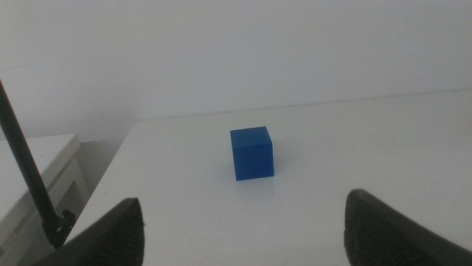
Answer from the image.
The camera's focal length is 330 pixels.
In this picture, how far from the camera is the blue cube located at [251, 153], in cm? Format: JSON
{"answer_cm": 41.8}
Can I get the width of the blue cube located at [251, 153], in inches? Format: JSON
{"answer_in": 1.9}
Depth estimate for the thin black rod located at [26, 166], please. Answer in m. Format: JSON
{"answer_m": 0.408}
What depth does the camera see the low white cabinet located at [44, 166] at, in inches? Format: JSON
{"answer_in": 20.6}
